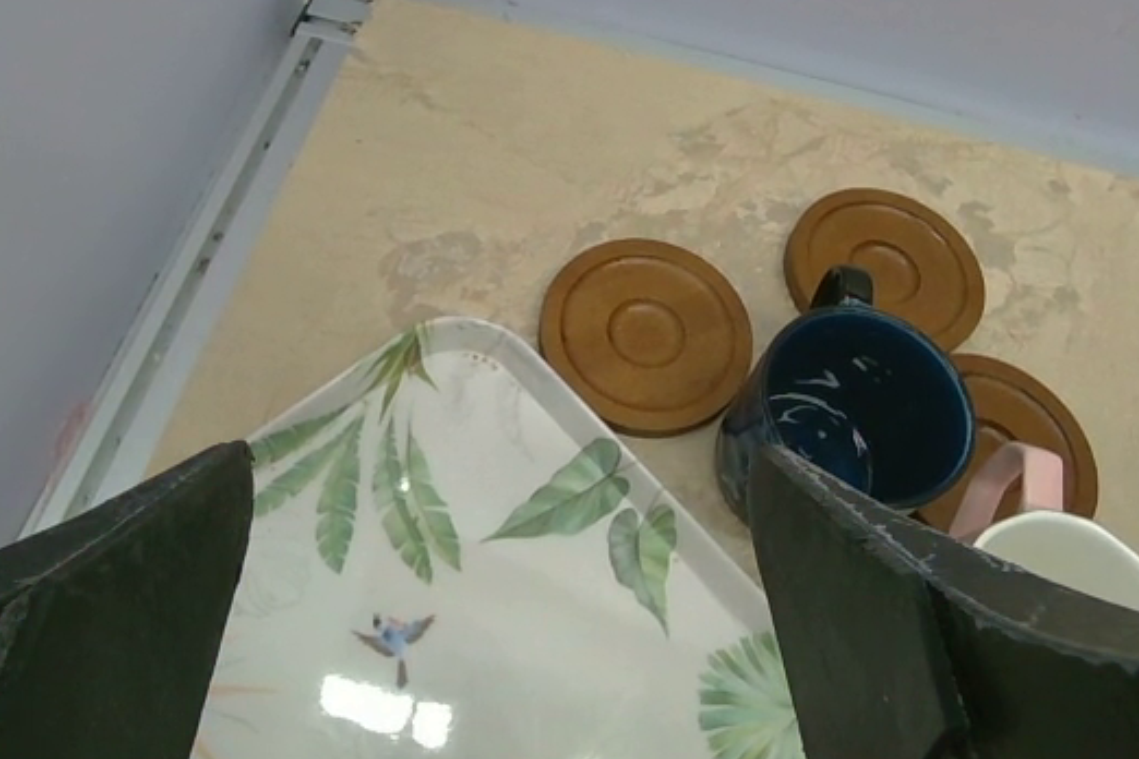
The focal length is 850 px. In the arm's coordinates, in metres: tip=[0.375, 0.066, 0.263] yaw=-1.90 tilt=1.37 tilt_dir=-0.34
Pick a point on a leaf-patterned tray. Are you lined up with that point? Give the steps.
Leaf-patterned tray: pixel (483, 616)
Going straight down, the gripper lands at: (473, 667)
Offset right in the image ≈ 0.004 m
Offset up in the image ≈ 0.020 m
Image right, in the arm's axes = (cos(yaw), sin(yaw)) = (cos(-1.90), sin(-1.90)) = (-0.323, -0.946)
Image up, in the arm's axes = (-sin(yaw), cos(yaw)) = (0.946, -0.323)
Move = offset right × image right + offset up × image up = 0.004 × (-0.323, -0.946) + 0.020 × (0.946, -0.323) = (0.018, -0.010) m
New position = tip + move = (0.375, 0.066) + (0.018, -0.010) = (0.393, 0.056) m
Length of the move = √(0.018² + (-0.010)²) = 0.021 m
Lined up (within 0.02 m)? 0.021 ≥ 0.02, so no
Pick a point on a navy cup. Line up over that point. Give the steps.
Navy cup: pixel (852, 391)
Going straight down, the gripper lands at: (473, 667)
Offset right in the image ≈ 0.168 m
Offset up in the image ≈ 0.114 m
Image right, in the arm's axes = (cos(yaw), sin(yaw)) = (cos(-1.90), sin(-1.90)) = (-0.323, -0.946)
Image up, in the arm's axes = (-sin(yaw), cos(yaw)) = (0.946, -0.323)
Move = offset right × image right + offset up × image up = 0.168 × (-0.323, -0.946) + 0.114 × (0.946, -0.323) = (0.054, -0.196) m
New position = tip + move = (0.375, 0.066) + (0.054, -0.196) = (0.429, -0.130) m
Length of the move = √(0.054² + (-0.196)²) = 0.203 m
Lined up before moving (within 0.02 m)? 0.203 ≥ 0.02, so no
